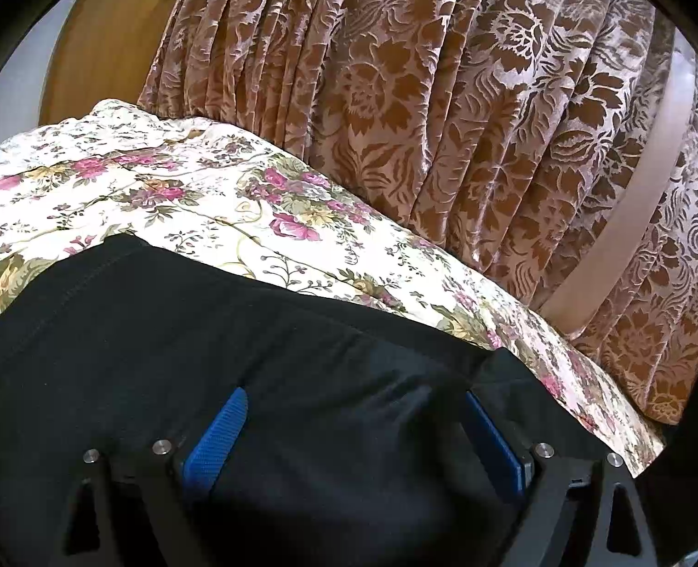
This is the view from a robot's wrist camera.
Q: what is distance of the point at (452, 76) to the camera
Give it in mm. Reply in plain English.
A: The point at (452, 76) lies at roughly 330 mm from the camera.
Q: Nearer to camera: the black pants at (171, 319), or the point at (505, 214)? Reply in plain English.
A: Of the point at (505, 214) and the black pants at (171, 319), the one nearer the lens is the black pants at (171, 319).
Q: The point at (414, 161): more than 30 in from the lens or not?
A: nope
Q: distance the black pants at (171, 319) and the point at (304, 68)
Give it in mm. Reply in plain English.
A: The actual distance between the black pants at (171, 319) and the point at (304, 68) is close to 463 mm.
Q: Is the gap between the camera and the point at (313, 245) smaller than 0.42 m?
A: yep
